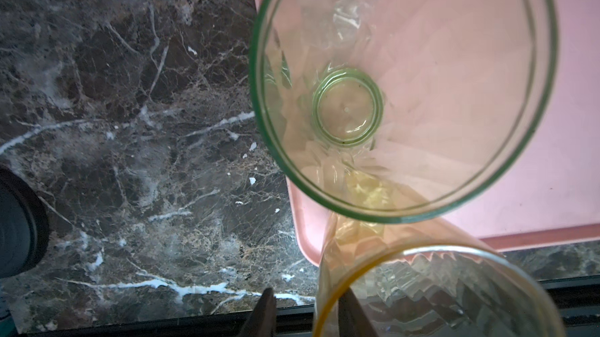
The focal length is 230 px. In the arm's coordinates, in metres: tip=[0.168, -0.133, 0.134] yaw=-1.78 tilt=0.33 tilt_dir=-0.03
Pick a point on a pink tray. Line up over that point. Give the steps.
Pink tray: pixel (561, 198)
Where the gripper would land: (309, 207)
Offset right in the picture: about 0.222 m
Offset up in the picture: about 0.011 m
Picture right, in the arm's axes = (cos(yaw), sin(yaw)) = (cos(-1.78), sin(-1.78)) = (-0.208, -0.978)
Picture up, in the arm's axes = (-sin(yaw), cos(yaw)) = (0.978, -0.208)
Move = offset right * picture right + offset up * picture up = 0.222 * (-0.208, -0.978) + 0.011 * (0.978, -0.208) = (-0.035, -0.219) m
New position = tip + move = (0.168, -0.133) + (-0.035, -0.219) = (0.133, -0.352) m
Distance to move = sqrt((-0.035)^2 + (-0.219)^2) = 0.222 m
Lined up before the move (within 0.02 m)? 0.222 >= 0.02, so no
